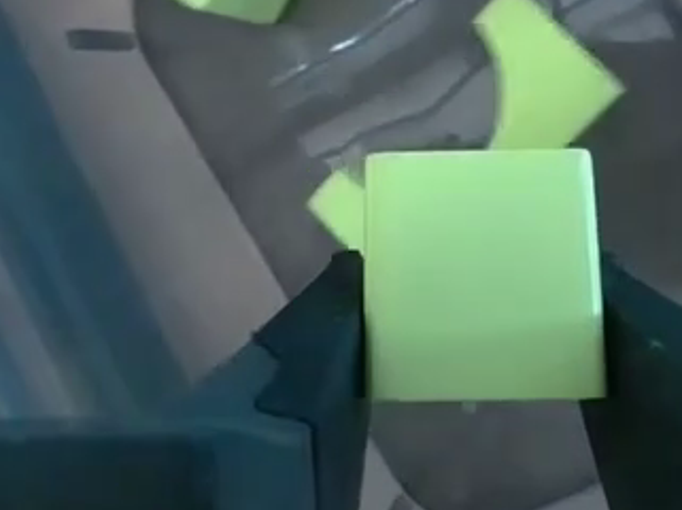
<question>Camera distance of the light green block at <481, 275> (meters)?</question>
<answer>about 0.087 m</answer>
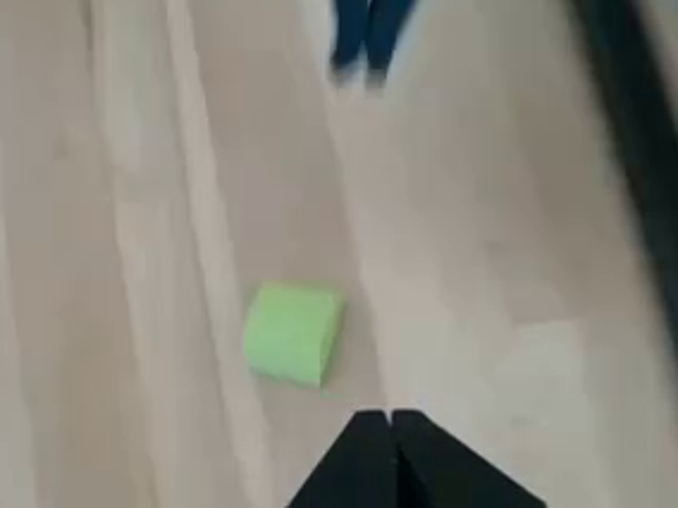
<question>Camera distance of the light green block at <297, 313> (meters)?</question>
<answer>about 0.288 m</answer>
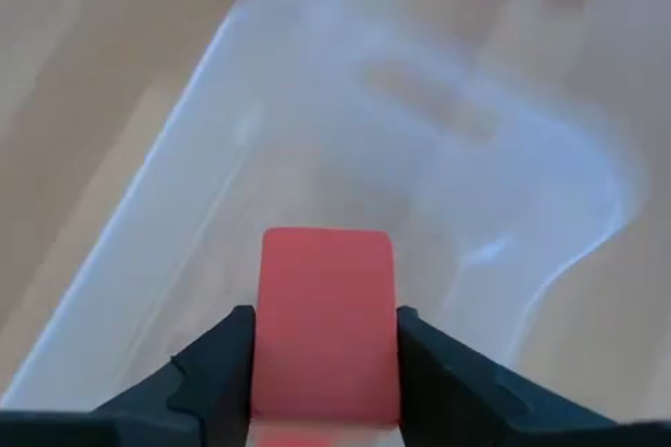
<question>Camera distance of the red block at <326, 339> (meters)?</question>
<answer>about 0.092 m</answer>
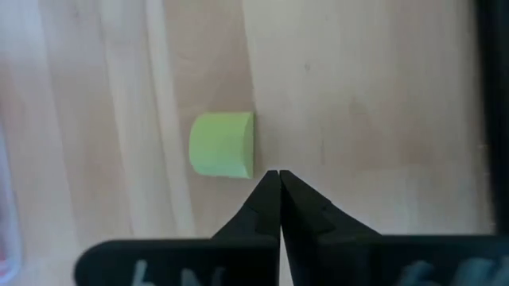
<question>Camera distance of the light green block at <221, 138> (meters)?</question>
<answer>about 0.126 m</answer>
